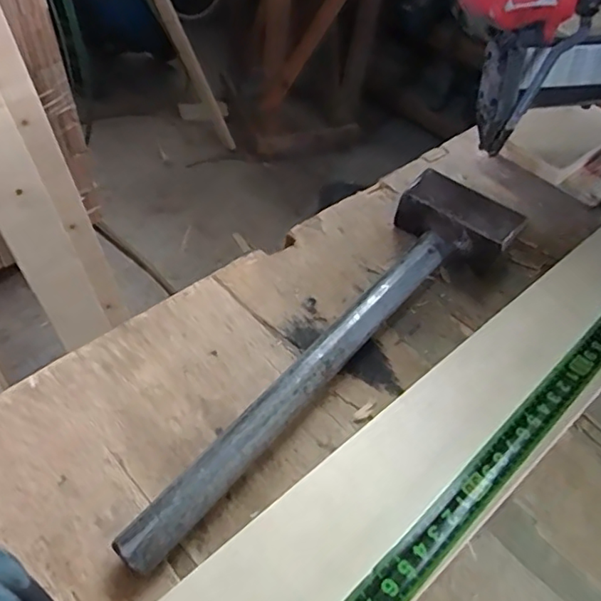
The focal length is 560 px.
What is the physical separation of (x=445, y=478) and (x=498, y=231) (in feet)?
0.56

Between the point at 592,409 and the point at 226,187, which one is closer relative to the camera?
the point at 592,409

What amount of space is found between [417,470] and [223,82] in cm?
155.2

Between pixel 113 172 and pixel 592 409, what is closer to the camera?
pixel 592 409

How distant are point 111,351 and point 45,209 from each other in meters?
0.47

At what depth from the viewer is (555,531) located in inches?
10.83

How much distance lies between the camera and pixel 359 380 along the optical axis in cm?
32.2

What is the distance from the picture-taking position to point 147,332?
13.00 inches

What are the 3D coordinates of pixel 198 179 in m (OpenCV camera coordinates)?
(-0.260, -0.308, 1.427)

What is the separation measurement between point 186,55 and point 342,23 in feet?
1.27

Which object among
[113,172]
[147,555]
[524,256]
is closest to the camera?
[147,555]

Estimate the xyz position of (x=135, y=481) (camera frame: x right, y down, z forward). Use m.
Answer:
(-0.081, 0.089, 0.274)

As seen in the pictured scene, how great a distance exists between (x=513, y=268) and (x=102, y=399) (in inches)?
11.13

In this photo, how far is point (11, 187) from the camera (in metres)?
0.68

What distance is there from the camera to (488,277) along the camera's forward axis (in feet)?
1.27

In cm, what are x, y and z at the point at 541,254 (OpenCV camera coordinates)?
(17.5, -3.3, 40.7)

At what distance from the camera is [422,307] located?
1.196ft

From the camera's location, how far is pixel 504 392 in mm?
318

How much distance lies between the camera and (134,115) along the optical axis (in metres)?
1.58

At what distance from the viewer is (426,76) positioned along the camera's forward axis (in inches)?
59.35

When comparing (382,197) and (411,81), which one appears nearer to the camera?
(382,197)

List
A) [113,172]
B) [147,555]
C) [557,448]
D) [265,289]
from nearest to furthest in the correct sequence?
[147,555]
[557,448]
[265,289]
[113,172]

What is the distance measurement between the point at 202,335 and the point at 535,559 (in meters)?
0.21
